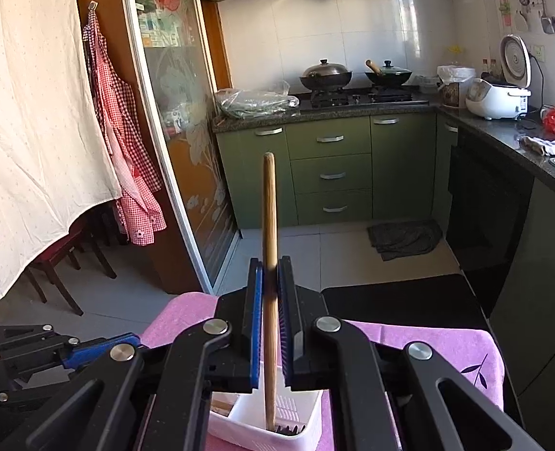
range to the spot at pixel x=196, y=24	56 in
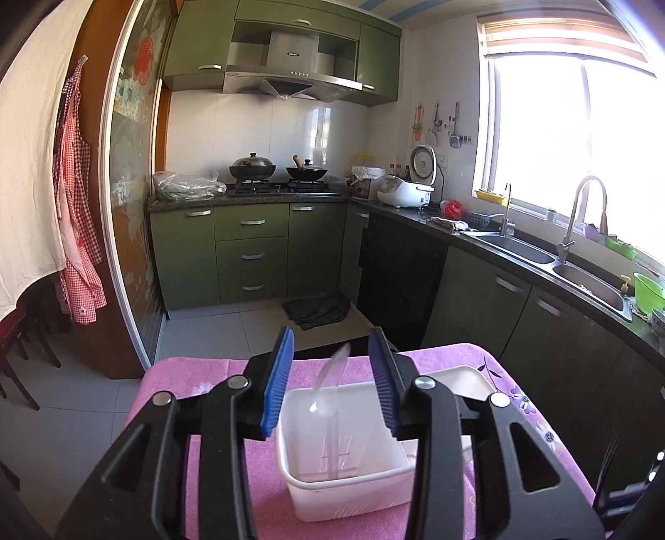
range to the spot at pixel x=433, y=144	62 in
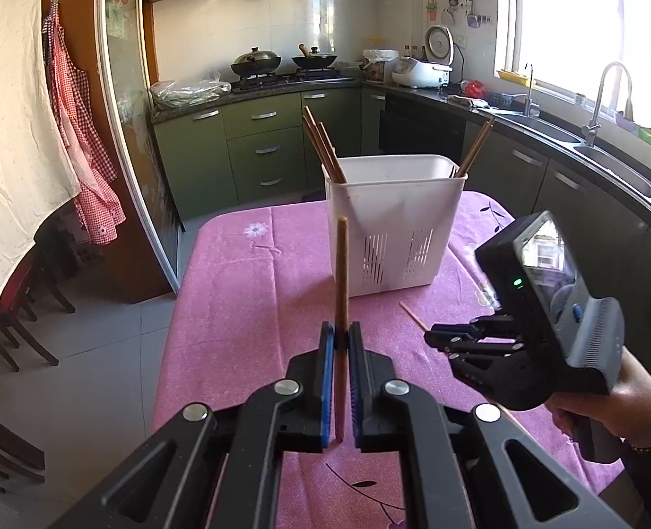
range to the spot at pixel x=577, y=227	26 in
